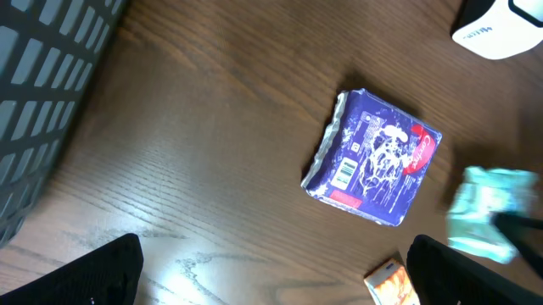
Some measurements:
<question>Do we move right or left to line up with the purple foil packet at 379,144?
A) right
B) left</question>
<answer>A) right</answer>
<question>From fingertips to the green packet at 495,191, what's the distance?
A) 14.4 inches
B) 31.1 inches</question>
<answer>A) 14.4 inches</answer>
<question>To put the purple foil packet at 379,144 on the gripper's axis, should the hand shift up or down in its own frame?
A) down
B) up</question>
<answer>A) down</answer>
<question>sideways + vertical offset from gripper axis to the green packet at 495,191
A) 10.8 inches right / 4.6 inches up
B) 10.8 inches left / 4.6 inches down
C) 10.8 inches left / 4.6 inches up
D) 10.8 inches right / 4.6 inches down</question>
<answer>D) 10.8 inches right / 4.6 inches down</answer>
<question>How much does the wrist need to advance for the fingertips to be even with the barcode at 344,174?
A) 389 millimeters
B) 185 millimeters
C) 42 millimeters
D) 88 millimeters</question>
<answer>B) 185 millimeters</answer>
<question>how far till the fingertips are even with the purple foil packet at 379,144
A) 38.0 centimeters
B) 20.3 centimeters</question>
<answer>B) 20.3 centimeters</answer>
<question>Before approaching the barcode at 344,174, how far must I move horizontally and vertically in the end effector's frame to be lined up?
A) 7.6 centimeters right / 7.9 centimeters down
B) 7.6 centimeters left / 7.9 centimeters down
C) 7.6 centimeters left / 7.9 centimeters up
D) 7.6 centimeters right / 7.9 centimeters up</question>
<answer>A) 7.6 centimeters right / 7.9 centimeters down</answer>
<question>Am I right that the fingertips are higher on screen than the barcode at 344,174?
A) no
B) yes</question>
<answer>A) no</answer>
